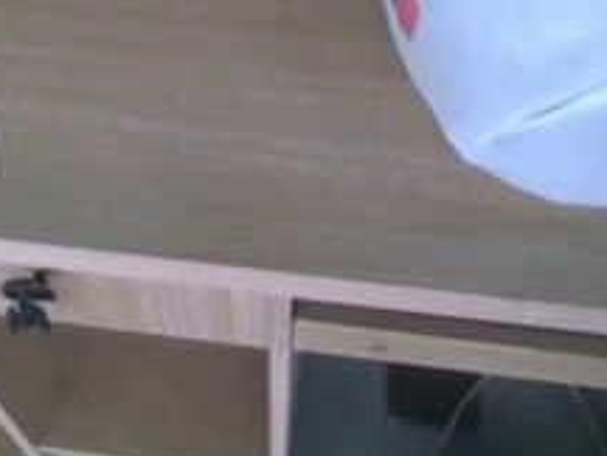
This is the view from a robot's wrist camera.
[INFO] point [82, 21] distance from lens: 0.557 meters
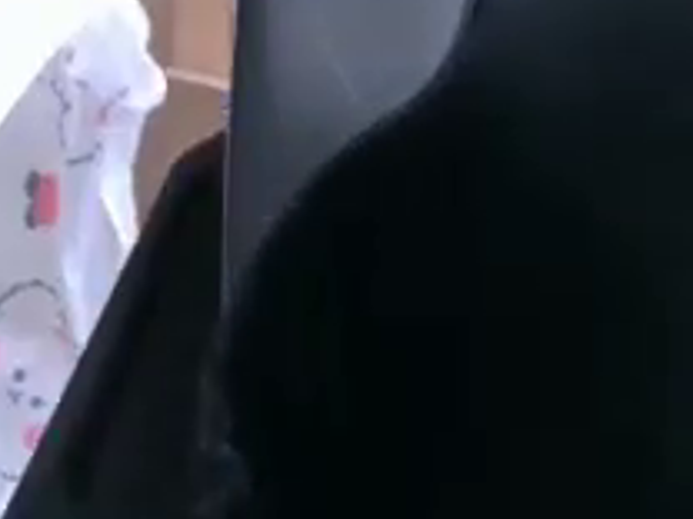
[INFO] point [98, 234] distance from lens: 0.484 meters
